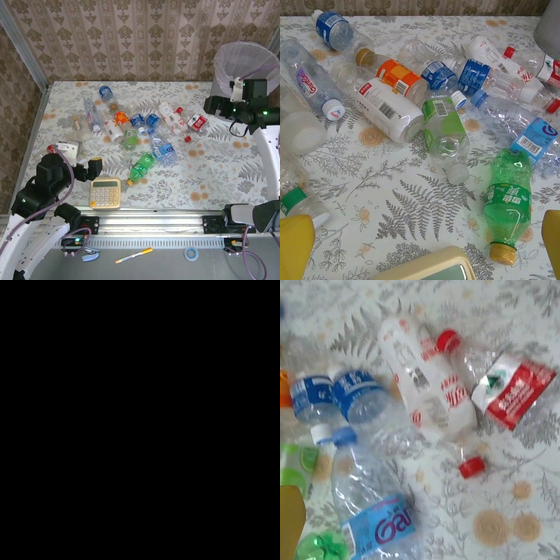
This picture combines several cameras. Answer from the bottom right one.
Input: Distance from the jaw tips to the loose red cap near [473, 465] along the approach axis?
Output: 8.2 inches
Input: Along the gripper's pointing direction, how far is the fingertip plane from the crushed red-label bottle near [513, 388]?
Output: 9.5 inches
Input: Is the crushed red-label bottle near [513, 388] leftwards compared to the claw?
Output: no
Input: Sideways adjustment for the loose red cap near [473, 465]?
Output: right 0.9 inches
